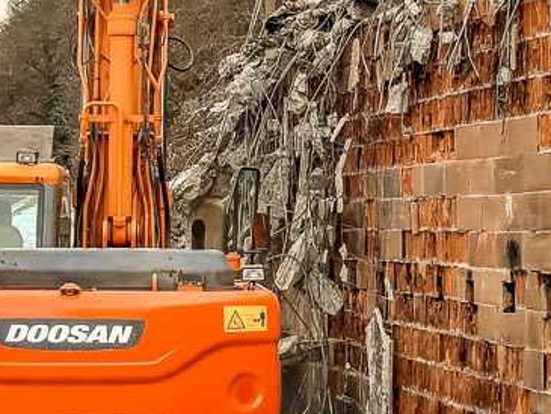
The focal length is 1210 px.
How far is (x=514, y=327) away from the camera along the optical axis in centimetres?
573

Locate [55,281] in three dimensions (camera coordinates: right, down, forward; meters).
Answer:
(-1.03, 0.35, 5.65)

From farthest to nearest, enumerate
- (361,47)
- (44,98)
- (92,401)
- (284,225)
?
1. (44,98)
2. (284,225)
3. (361,47)
4. (92,401)

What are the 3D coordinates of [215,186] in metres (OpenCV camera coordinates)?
(-0.53, -0.18, 10.50)

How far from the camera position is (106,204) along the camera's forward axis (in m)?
7.41

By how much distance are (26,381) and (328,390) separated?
3365 mm

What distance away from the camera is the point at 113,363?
17.4ft

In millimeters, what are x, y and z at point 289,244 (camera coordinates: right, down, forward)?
(97, 268, 8939)

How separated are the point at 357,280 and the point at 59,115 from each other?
64.8 feet

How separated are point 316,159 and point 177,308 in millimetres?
3301

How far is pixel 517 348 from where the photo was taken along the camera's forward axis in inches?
224

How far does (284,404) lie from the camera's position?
8852 millimetres

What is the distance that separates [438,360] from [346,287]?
1.57 metres

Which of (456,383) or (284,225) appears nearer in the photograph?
(456,383)

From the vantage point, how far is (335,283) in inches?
326

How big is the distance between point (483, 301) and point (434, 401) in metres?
0.84

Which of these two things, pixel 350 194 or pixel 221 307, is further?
pixel 350 194

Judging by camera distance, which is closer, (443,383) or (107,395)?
(107,395)

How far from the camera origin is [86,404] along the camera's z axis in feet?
17.5

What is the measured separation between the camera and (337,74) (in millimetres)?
8119

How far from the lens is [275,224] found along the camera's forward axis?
917cm

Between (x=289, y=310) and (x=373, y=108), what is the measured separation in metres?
2.04

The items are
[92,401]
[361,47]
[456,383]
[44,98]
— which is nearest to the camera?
[92,401]
